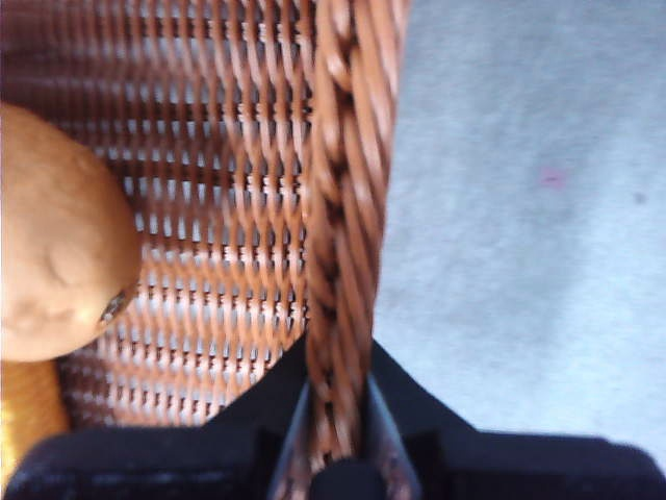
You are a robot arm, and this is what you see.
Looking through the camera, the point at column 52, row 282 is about 14.0 centimetres away.
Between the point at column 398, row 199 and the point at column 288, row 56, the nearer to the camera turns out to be the point at column 288, row 56.
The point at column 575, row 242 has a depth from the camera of 22.2 centimetres.
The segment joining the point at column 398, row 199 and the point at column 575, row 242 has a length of 8.7 centimetres.
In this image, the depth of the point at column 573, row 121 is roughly 20.9 centimetres.
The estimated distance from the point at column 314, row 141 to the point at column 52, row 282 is 9.8 centimetres.
